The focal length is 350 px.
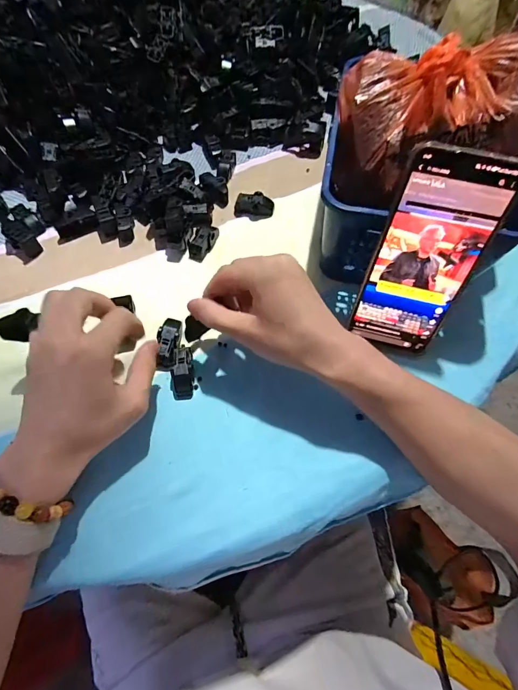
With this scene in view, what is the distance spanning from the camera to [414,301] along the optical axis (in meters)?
0.311

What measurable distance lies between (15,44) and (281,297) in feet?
1.586

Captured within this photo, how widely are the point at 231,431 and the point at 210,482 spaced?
0.045 metres

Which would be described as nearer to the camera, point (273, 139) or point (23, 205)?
point (23, 205)

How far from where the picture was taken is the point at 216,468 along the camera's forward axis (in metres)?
0.286

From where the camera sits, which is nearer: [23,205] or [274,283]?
[274,283]

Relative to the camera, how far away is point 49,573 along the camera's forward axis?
0.759 ft

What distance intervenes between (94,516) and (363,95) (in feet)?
1.368

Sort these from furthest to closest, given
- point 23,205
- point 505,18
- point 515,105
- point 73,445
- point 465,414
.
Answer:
point 505,18 → point 23,205 → point 515,105 → point 465,414 → point 73,445

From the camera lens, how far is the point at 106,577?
0.246 metres

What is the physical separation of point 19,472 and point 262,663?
42.0 cm

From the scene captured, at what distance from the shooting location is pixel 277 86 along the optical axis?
1.705 ft

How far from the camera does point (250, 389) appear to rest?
1.032 feet

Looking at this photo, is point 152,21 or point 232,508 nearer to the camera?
point 232,508

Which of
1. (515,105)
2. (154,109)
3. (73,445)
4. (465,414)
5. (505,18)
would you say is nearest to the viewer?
(73,445)

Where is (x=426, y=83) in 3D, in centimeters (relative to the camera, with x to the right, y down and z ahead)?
(14.3, -22.4, 32.6)

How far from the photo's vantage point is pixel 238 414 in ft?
0.980

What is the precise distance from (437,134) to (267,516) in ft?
1.124

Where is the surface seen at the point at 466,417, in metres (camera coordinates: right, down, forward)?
(0.151, 0.055, 0.261)

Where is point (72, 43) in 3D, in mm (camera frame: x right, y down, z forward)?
(-230, -367, 445)

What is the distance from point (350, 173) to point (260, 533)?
13.11 inches

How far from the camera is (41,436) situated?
0.223 meters

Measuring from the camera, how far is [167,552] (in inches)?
10.44
